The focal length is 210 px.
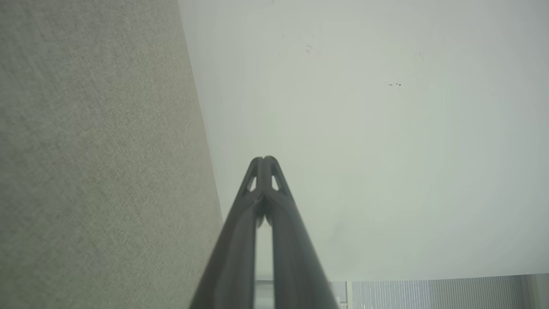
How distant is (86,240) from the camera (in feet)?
0.502

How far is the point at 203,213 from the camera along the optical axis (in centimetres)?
38.9

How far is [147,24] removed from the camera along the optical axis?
0.736 ft

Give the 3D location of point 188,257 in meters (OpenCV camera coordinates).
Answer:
(-0.132, 0.173, 0.326)

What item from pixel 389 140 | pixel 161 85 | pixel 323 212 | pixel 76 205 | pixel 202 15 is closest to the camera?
pixel 76 205

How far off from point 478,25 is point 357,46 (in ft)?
1.031

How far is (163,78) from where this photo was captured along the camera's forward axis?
256 millimetres

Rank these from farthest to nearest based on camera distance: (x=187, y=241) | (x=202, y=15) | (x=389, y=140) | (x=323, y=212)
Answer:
(x=323, y=212), (x=389, y=140), (x=202, y=15), (x=187, y=241)

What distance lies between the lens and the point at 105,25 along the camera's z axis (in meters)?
0.168

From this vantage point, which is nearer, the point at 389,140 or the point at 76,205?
the point at 76,205

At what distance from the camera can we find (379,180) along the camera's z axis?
765mm

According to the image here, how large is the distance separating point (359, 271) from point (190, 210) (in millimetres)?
982

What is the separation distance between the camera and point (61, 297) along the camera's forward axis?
133mm

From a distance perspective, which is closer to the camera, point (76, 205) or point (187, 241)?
point (76, 205)

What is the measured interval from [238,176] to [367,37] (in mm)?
586

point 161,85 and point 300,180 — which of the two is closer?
point 161,85

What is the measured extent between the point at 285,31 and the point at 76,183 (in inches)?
20.53

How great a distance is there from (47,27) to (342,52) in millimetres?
562

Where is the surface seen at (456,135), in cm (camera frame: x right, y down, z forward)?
(57.4, -3.9, 63.4)

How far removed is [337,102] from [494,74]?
1.417 feet

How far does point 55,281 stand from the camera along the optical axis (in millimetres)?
130

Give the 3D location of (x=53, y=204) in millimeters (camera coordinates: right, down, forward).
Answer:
(-144, 37, 129)

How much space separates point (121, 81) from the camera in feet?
0.614
